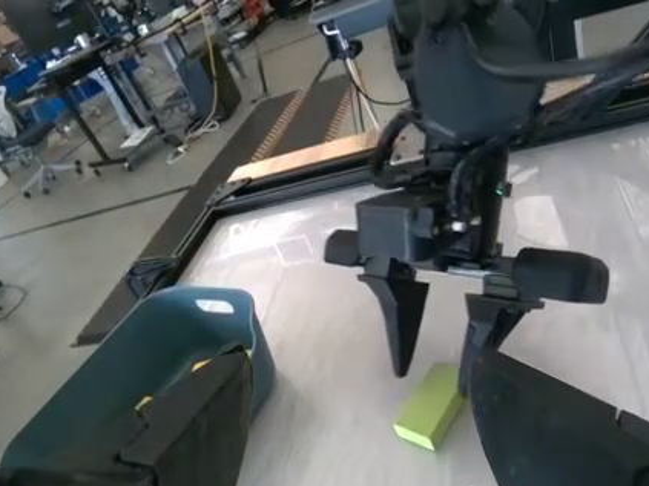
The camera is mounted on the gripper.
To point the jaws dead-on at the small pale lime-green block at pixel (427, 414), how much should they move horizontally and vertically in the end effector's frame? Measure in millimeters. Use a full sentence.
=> Aligning the claw with the small pale lime-green block at pixel (427, 414) in the gripper's own frame takes 65 mm right and 148 mm down.
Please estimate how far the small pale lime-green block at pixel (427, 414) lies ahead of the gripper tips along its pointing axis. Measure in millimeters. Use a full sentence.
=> Measured along the approach axis, the fingertips are short of the small pale lime-green block at pixel (427, 414) by 194 mm.
